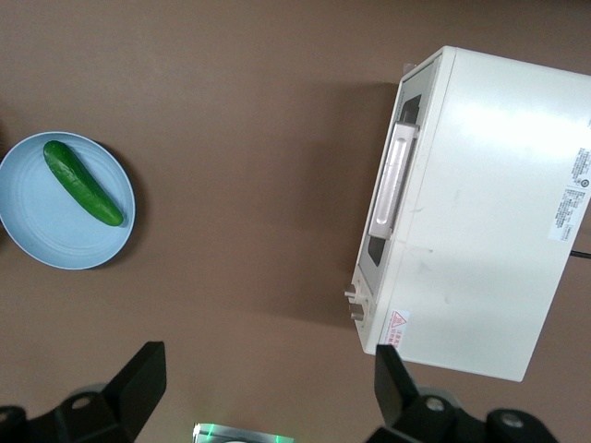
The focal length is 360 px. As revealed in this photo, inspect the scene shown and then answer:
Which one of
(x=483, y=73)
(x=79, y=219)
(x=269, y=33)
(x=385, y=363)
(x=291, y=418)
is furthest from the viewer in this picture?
(x=291, y=418)

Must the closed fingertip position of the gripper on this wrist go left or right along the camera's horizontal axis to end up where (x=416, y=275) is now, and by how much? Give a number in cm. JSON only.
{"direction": "right", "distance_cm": 14.3}

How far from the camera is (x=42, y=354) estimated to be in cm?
66.0

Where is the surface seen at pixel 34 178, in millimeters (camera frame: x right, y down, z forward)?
(-441, -73, 587)

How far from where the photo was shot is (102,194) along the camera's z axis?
57.1cm

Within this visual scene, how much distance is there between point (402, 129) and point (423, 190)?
0.235 ft

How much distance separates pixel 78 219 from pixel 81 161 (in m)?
0.100

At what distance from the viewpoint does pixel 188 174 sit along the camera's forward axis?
59.4 cm

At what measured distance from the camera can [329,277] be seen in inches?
24.80

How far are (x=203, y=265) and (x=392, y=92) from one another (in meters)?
0.430

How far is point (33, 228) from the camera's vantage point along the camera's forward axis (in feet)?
1.970

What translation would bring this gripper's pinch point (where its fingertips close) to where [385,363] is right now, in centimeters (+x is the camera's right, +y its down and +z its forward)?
(3.9, -0.5, -3.4)

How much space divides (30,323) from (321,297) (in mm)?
536

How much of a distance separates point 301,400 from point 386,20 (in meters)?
0.681

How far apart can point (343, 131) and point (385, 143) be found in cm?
7.1

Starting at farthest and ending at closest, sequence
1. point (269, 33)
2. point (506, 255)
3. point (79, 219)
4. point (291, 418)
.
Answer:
point (291, 418), point (79, 219), point (269, 33), point (506, 255)

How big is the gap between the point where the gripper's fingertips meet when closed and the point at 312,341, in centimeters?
52.9

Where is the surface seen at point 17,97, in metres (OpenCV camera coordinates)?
(-0.455, -0.201, 0.568)

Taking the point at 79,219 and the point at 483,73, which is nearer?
the point at 483,73

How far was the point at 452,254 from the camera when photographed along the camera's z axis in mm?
403

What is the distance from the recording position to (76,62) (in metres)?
0.558

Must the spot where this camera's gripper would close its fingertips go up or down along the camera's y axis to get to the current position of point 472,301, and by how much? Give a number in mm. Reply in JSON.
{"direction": "down", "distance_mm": 40}

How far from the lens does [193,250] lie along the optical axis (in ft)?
2.036

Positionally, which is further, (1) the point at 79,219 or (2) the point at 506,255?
(1) the point at 79,219

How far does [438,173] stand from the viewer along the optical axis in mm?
386

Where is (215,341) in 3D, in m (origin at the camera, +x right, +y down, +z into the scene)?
(-0.155, 0.220, 0.655)
